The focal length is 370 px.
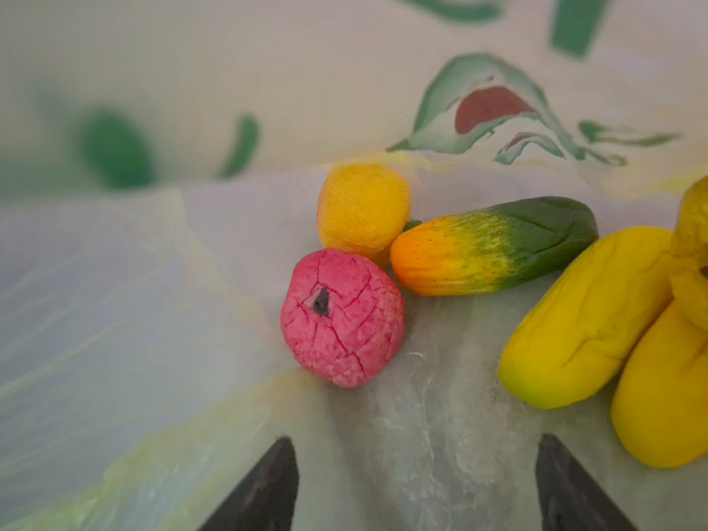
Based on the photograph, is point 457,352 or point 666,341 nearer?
point 666,341

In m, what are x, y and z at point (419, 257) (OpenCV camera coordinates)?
(0.039, -0.005, 0.211)

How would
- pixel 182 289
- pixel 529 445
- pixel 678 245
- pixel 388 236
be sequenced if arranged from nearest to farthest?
pixel 678 245, pixel 529 445, pixel 388 236, pixel 182 289

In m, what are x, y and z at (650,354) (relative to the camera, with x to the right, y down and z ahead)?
(0.127, 0.036, 0.142)

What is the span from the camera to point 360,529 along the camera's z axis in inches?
7.28

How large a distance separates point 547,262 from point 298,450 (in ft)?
0.56

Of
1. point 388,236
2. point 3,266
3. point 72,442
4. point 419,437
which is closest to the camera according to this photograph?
point 419,437

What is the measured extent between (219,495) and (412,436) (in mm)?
108

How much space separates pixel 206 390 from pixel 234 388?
19 millimetres

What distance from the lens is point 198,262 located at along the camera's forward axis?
12.94 inches

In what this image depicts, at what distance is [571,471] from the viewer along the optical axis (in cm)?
7.5

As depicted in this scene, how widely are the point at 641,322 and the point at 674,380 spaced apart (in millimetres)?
26

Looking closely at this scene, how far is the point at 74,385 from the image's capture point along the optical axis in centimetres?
29.5

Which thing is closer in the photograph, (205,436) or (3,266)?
(205,436)

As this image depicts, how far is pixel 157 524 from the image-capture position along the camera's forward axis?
22.1 cm

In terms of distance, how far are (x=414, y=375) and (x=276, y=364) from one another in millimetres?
91

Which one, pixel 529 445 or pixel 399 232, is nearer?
pixel 529 445

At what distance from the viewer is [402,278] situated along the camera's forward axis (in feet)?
0.71

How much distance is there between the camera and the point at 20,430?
288mm

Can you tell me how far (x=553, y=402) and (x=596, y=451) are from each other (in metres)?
0.04

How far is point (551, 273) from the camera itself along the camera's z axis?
0.715ft

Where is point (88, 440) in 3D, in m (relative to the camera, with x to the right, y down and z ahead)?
(-0.160, 0.101, 0.265)

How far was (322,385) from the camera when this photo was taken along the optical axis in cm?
23.1
